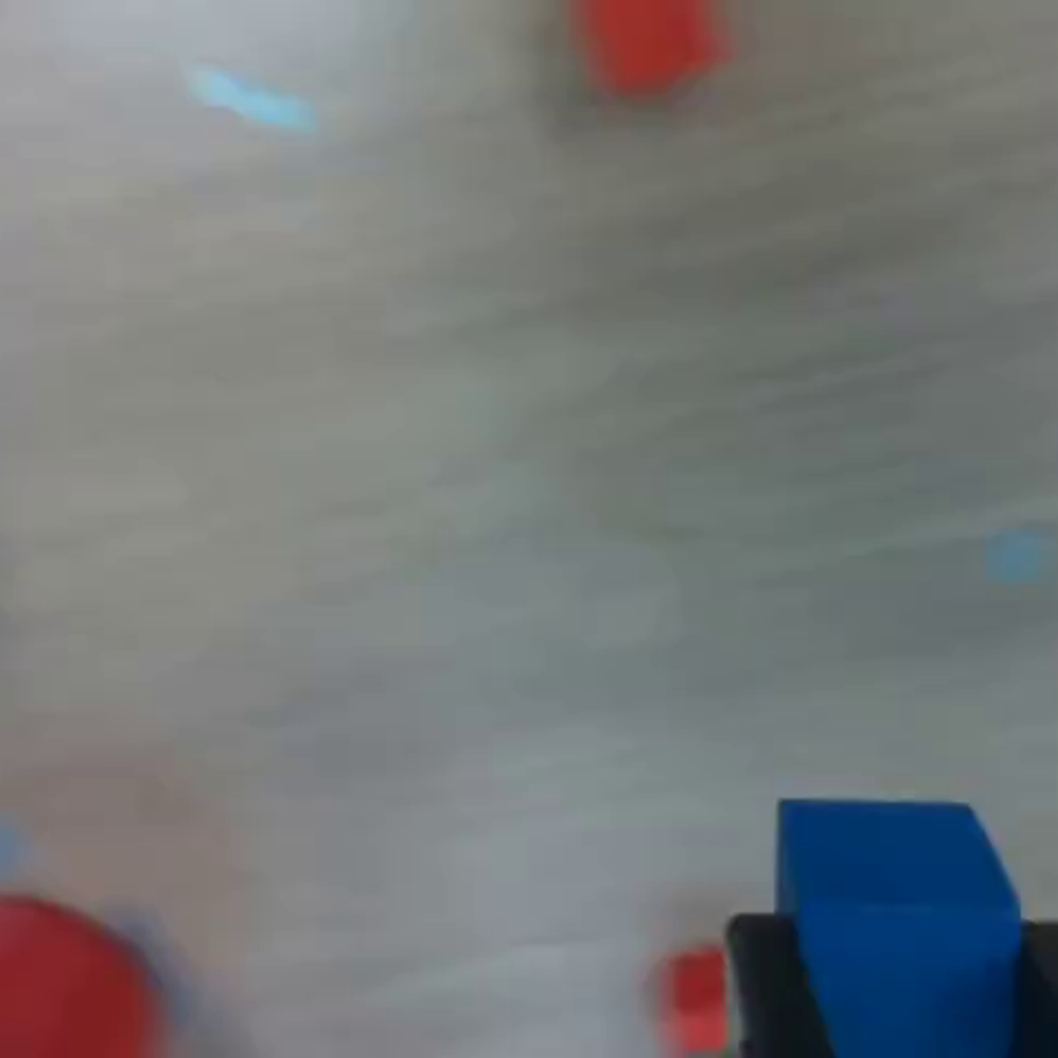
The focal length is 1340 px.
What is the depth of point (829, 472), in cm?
33.9
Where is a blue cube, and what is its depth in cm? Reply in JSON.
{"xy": [900, 898], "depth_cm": 15.2}
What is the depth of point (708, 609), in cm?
35.3
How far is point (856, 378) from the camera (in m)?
0.329
